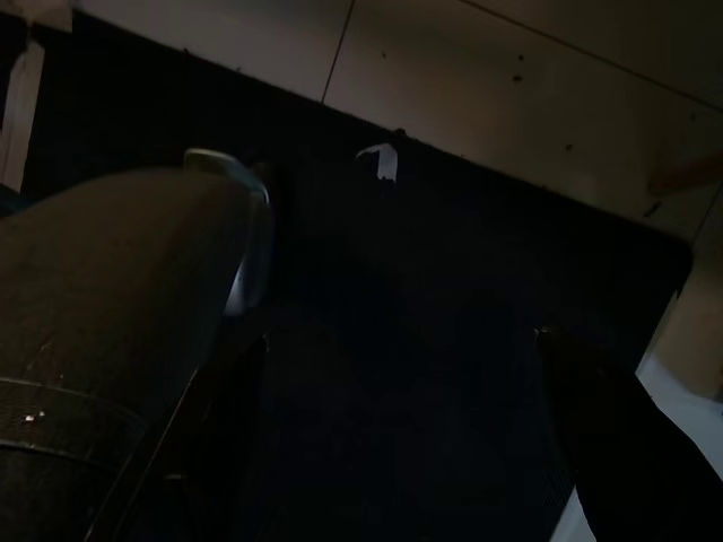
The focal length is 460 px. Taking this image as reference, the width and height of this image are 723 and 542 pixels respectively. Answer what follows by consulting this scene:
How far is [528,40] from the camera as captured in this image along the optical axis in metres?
0.567

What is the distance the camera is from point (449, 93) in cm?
58.0

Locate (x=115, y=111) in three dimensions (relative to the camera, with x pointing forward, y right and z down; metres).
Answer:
(0.584, -0.316, -0.198)

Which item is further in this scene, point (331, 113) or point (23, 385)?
point (331, 113)

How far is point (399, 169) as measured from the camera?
23.46 inches

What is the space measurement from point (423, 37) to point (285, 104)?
191 mm

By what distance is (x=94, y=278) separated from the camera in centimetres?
11.3

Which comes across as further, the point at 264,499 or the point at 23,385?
the point at 264,499

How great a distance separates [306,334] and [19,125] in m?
0.459

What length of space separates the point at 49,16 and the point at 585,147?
0.692 metres

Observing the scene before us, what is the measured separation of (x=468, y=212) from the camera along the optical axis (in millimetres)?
607

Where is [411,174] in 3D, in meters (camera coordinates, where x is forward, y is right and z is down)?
(0.597, 0.065, -0.119)

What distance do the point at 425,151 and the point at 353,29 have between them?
0.575 feet

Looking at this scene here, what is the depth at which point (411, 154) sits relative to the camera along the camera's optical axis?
59.3 cm

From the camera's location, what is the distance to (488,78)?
0.576 metres

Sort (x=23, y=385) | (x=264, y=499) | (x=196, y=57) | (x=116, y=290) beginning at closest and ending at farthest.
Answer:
(x=23, y=385) → (x=116, y=290) → (x=196, y=57) → (x=264, y=499)

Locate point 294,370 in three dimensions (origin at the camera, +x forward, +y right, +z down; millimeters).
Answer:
(640, -95, 147)

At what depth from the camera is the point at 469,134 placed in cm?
58.9

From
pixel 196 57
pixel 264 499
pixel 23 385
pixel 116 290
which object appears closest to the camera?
pixel 23 385

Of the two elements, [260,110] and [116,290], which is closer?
[116,290]

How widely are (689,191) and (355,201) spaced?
0.443m

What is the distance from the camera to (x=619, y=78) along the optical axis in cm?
57.5

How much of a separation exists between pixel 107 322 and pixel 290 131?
517 millimetres
